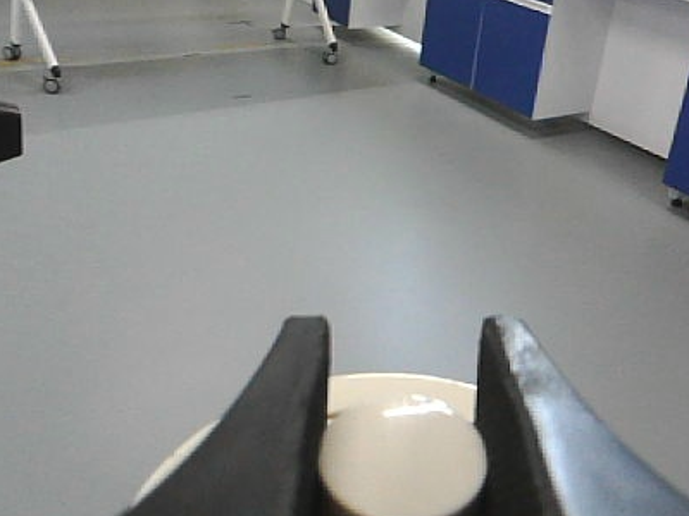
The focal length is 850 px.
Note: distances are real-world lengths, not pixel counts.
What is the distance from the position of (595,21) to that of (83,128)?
1981 millimetres

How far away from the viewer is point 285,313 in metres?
2.088

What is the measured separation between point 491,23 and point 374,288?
1.651 m

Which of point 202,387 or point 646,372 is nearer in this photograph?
point 202,387

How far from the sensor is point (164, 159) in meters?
2.884

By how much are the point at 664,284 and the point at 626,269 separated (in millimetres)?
116

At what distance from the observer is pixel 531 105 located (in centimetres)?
329.9

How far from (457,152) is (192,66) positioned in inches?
55.43

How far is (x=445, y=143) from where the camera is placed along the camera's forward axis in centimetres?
323.0

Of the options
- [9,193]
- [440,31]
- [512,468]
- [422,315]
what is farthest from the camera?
[440,31]

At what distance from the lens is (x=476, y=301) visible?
7.231 ft

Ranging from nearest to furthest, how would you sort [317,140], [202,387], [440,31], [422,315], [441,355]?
[202,387], [441,355], [422,315], [317,140], [440,31]

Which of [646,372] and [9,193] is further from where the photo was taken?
[9,193]

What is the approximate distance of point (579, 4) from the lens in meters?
3.132

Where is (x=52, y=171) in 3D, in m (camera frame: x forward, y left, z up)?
(2.739, 0.918, 0.279)

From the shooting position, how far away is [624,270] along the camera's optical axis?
242.2cm

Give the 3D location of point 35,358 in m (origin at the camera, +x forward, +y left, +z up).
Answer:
(1.882, 0.650, -0.209)

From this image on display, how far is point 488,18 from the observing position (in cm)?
340.1

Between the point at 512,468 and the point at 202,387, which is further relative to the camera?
the point at 202,387

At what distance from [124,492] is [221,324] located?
21.54 inches

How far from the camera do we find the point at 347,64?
4078mm

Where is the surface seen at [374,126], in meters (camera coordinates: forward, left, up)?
(3.334, -0.120, 0.524)

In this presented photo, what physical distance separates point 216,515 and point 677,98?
3.333m
